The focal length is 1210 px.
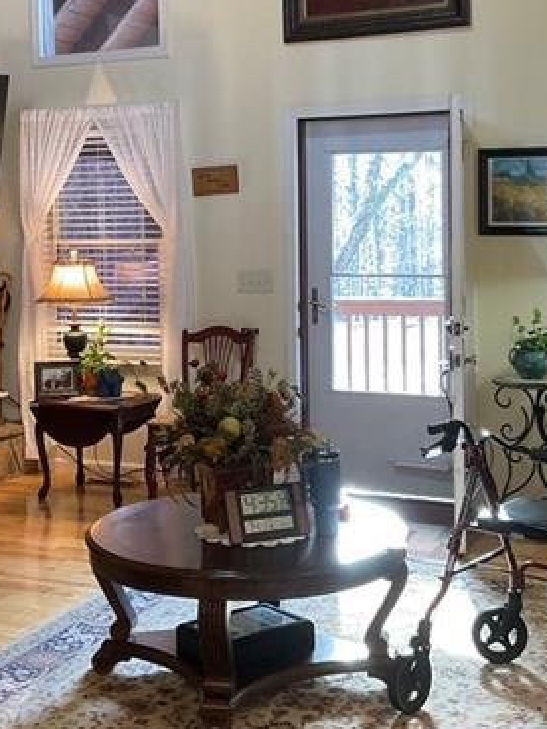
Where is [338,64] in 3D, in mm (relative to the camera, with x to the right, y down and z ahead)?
(356, -1622, 6448)

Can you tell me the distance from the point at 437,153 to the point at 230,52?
1.34 meters

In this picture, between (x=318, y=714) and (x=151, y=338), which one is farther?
(x=151, y=338)

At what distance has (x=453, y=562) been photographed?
4.28 metres

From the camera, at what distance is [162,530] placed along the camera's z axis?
13.7ft

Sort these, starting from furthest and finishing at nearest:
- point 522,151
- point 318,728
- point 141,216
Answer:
point 141,216 → point 522,151 → point 318,728

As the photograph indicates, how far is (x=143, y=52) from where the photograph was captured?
6.95m

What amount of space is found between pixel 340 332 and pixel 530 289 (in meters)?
1.10

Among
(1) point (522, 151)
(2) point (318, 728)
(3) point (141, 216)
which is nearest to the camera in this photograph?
(2) point (318, 728)

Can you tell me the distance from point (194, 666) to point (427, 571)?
1.72 meters

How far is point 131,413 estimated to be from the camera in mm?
6559

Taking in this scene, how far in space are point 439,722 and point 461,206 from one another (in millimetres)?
2616

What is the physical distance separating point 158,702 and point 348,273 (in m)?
3.09

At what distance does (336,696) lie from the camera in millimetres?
4141

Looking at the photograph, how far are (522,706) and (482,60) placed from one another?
3349mm

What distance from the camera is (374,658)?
4.09 metres

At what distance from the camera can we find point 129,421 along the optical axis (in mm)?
6579

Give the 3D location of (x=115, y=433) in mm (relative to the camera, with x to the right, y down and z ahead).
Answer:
(-840, 363, 6452)

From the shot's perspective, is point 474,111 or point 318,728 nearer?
point 318,728

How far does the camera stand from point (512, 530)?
414 centimetres

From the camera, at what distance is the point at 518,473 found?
6315 mm

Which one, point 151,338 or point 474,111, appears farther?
point 151,338

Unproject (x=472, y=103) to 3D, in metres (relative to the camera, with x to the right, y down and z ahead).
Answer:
(1.02, -1.33, 6.13)
